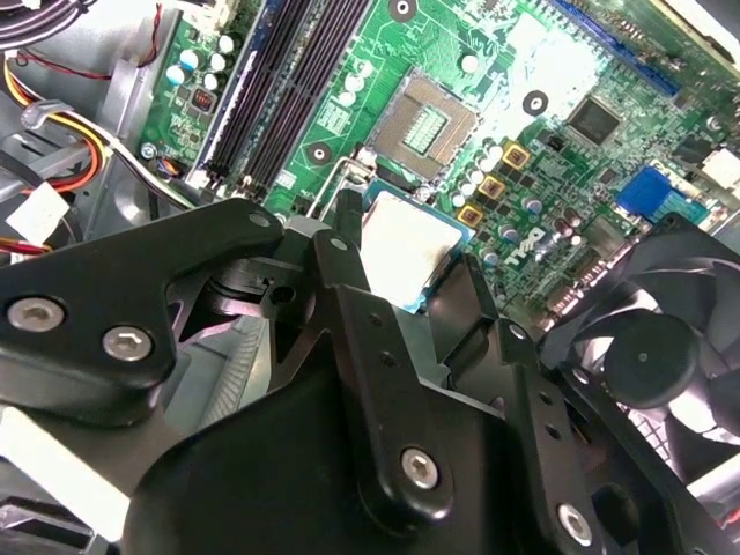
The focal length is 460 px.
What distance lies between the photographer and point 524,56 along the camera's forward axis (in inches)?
8.03

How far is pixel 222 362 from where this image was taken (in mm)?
310

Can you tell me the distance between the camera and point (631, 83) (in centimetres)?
20.9

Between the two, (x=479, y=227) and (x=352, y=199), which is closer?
(x=352, y=199)

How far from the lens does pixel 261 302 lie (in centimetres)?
10.9

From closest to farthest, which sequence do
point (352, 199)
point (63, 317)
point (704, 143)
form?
point (63, 317)
point (352, 199)
point (704, 143)

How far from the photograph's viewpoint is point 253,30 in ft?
0.56

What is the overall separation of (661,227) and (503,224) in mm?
78

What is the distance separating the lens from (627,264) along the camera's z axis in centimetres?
19.6

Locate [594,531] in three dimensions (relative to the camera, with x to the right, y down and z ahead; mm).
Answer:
(34, 38, 68)

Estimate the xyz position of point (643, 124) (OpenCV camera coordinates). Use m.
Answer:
(0.132, -0.072, 0.218)

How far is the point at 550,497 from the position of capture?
0.07 metres

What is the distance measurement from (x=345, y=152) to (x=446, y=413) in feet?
0.56

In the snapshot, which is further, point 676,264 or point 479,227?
point 479,227

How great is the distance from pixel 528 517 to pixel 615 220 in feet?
0.71

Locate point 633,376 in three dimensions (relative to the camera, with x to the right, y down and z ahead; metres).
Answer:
(0.098, 0.038, 0.168)

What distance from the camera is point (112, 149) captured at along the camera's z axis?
0.705 ft

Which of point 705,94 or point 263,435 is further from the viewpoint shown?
point 705,94

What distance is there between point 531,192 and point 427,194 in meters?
0.05

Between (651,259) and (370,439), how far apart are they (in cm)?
17.4

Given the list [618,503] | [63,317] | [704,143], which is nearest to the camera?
[63,317]

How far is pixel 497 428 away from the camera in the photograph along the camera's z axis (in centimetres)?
8.7

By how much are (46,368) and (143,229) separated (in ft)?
0.12
